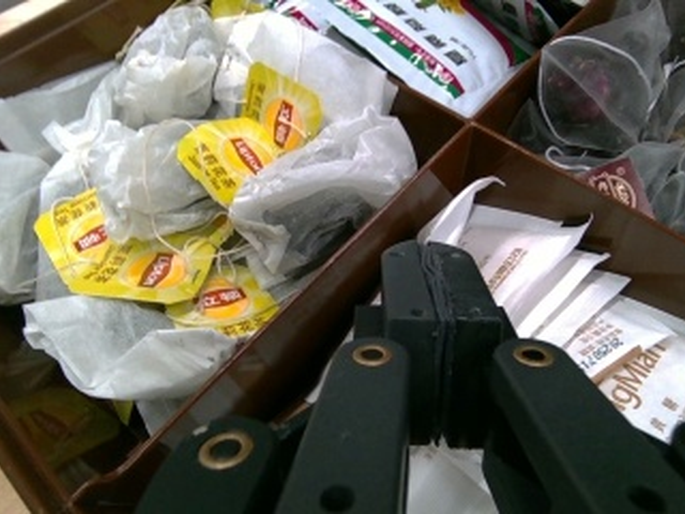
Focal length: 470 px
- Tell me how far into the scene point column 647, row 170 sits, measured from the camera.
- The camera is 13 cm from point column 647, row 170.
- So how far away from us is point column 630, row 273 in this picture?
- It's about 12 cm away.
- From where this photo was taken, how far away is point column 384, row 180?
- Maybe 12 cm.
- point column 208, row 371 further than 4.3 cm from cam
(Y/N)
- Y
